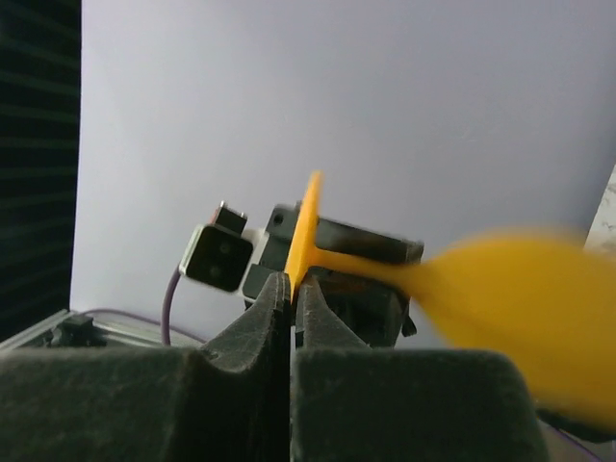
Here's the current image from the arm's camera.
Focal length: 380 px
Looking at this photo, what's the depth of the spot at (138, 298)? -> Approximately 31 inches.
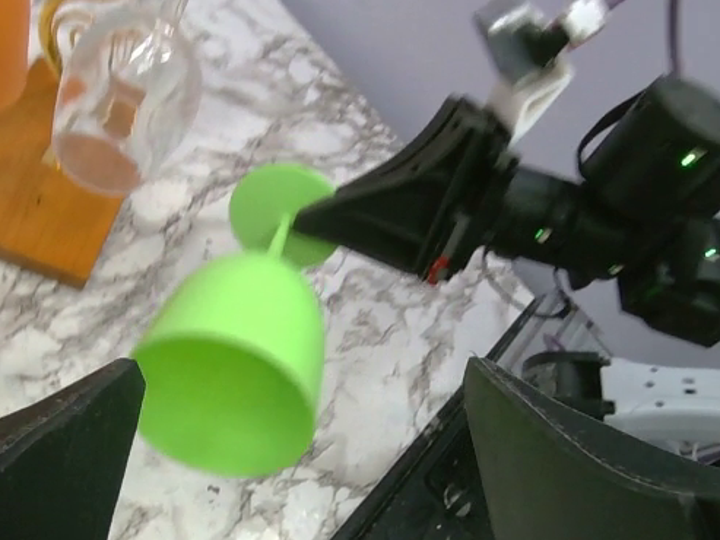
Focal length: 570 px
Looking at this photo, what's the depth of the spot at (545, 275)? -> Approximately 33 inches.
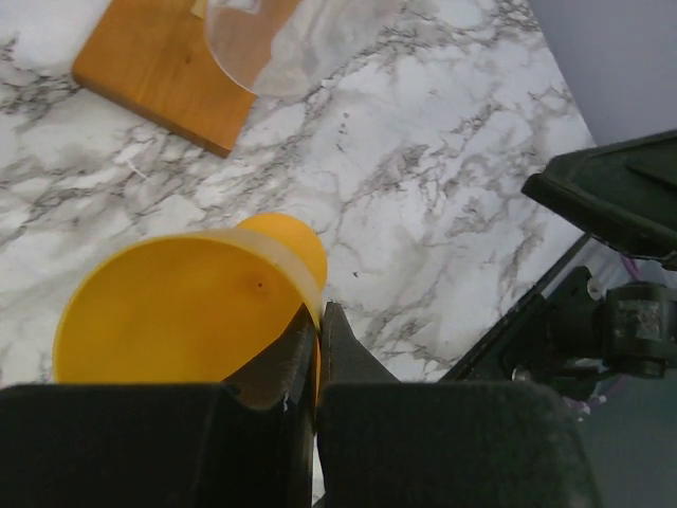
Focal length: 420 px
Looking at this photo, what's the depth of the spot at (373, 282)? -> Approximately 16 inches.
